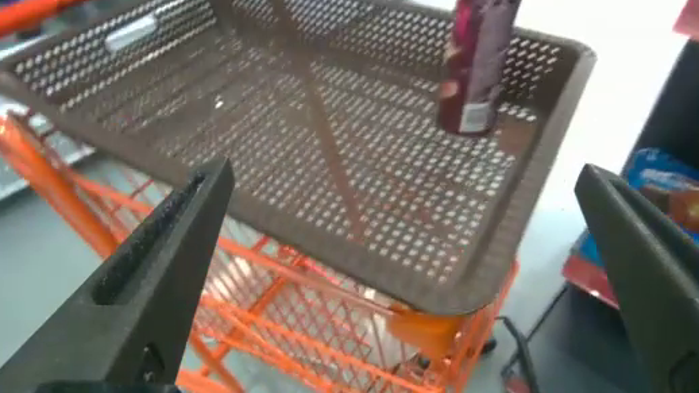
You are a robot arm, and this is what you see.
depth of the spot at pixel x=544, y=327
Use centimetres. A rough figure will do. 105 centimetres
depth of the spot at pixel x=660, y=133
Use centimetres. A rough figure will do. 73 centimetres
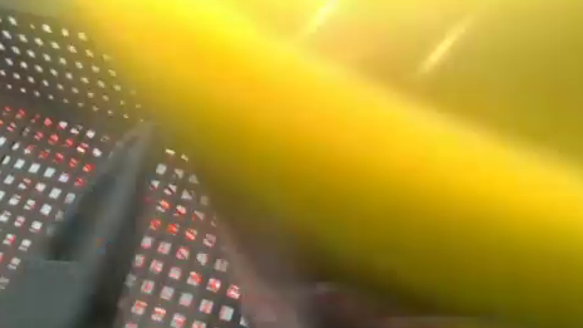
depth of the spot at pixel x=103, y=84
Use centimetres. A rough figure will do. 23 centimetres
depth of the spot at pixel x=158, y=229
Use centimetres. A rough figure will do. 23 centimetres
